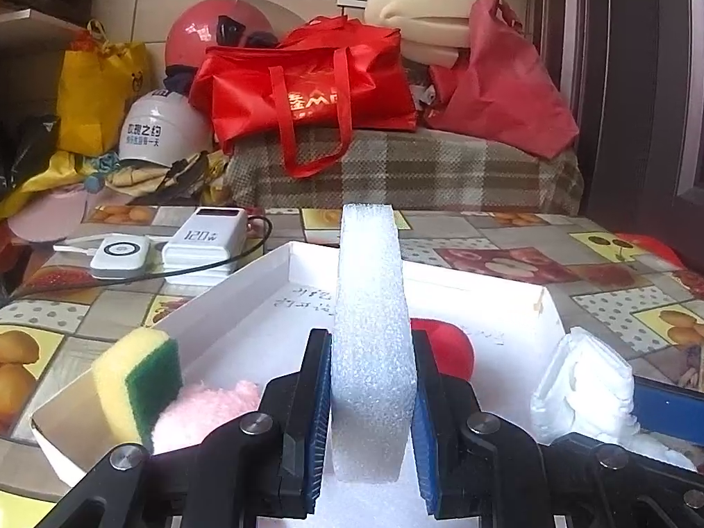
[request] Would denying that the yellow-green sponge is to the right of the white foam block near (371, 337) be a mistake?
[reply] No
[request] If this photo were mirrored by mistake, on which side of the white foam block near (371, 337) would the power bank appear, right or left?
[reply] Right
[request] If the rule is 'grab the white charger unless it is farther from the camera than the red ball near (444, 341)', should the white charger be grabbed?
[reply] No
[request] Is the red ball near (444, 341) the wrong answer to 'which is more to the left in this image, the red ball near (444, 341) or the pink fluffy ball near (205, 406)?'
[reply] Yes
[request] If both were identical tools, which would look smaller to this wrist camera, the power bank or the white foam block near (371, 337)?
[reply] The power bank
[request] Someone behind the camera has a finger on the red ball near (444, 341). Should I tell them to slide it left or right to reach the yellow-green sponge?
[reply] Left
